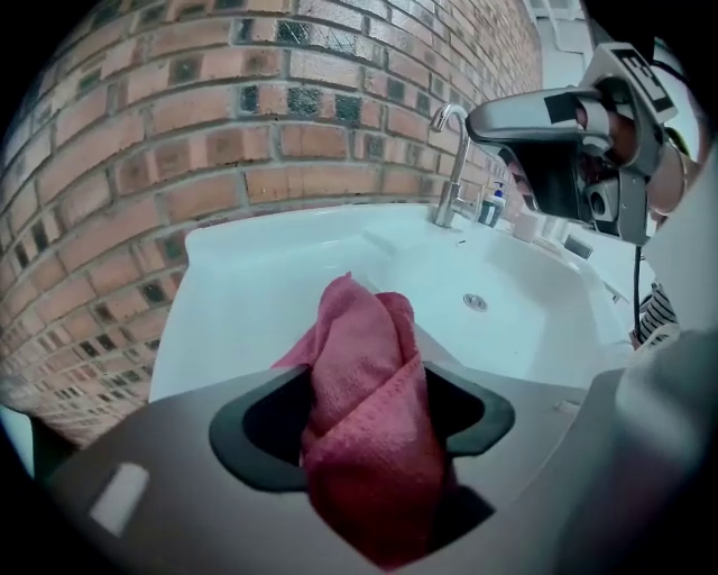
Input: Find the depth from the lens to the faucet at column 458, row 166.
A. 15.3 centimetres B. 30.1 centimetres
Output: B
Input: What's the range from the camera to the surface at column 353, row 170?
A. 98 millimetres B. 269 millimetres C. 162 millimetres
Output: B
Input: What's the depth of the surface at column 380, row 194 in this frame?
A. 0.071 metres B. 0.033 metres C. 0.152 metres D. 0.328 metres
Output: D
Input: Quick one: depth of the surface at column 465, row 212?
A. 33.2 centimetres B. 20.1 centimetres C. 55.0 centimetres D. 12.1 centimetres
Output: A
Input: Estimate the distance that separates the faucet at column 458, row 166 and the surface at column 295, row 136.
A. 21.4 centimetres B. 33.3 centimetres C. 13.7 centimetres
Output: B
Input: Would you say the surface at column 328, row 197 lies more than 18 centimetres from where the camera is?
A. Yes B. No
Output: A
